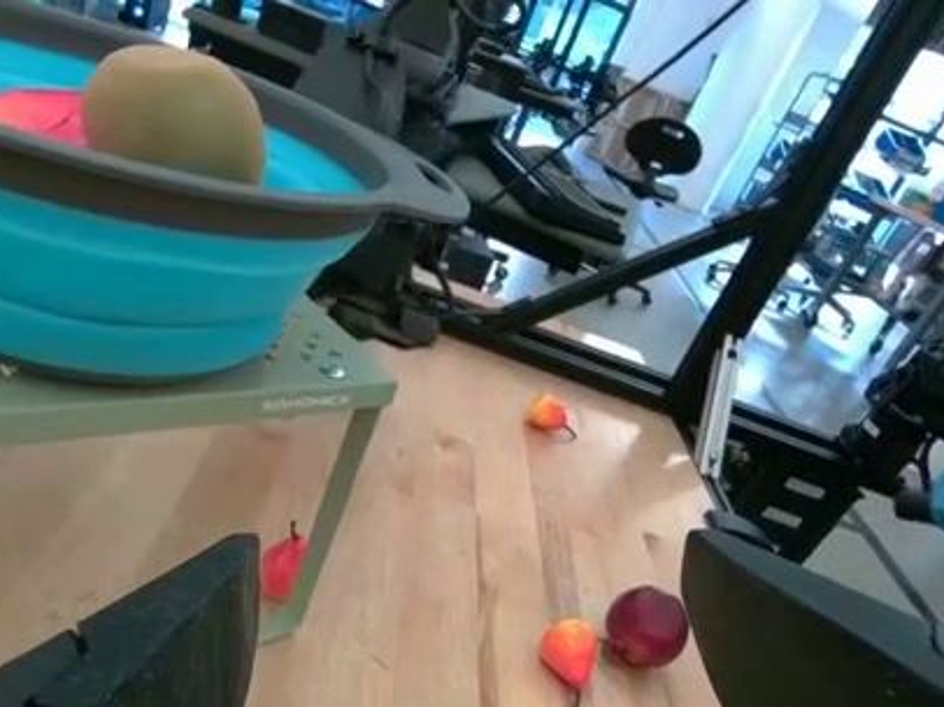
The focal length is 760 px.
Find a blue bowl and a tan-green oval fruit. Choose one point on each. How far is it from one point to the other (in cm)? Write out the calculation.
Blue bowl: at (101, 266), depth ≈ 19.0 cm
Tan-green oval fruit: at (173, 115), depth ≈ 21.2 cm
Gap in the image plane ≈ 4.9 cm
Depth gap = 21.2 - 19.0 = 2.2 cm
Straight-line distance = sqrt(gap in the image plane^2 + depth gap^2) = sqrt(4.9^2 + 2.2^2) = 5.4 cm
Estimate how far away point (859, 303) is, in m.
5.047
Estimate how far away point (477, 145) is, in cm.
132.8
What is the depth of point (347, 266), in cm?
48.7
